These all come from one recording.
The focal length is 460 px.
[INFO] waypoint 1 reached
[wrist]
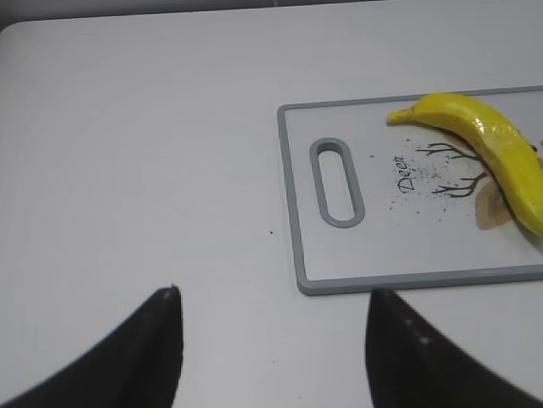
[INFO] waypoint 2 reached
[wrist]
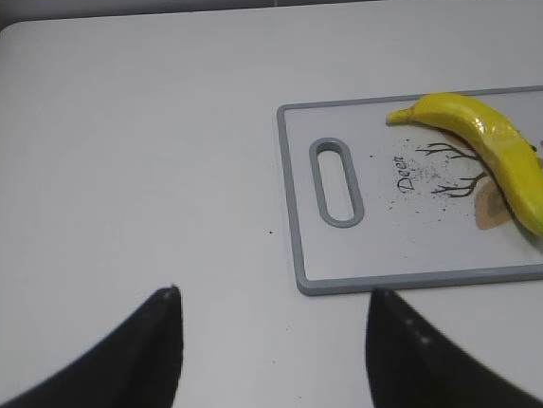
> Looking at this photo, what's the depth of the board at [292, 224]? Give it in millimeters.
around 410 millimetres
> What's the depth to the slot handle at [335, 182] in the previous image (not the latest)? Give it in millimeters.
around 439 millimetres
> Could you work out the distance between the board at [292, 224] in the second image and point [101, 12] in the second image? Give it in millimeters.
around 477 millimetres
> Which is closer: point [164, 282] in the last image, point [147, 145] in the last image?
point [164, 282] in the last image
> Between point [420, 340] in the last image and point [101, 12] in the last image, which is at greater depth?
point [101, 12] in the last image
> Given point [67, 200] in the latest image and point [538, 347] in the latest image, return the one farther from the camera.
point [67, 200] in the latest image
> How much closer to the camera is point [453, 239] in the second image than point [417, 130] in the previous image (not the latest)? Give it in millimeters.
83 millimetres
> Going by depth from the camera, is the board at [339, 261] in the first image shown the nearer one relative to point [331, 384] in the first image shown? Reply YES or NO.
NO
